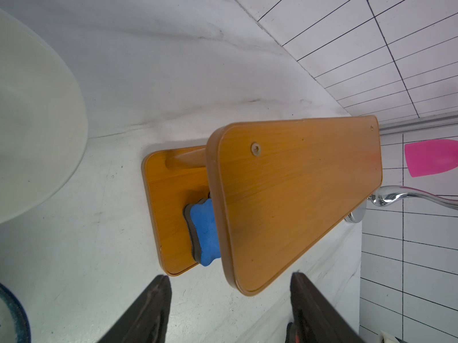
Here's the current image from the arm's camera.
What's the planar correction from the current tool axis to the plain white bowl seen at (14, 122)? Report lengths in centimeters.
16.5 cm left and 5.3 cm up
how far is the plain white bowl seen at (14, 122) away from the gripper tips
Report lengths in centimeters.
19.4 cm
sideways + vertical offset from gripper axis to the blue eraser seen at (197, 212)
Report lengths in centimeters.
3.1 cm left and 4.9 cm down
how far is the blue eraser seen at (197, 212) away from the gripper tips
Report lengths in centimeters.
12.8 cm
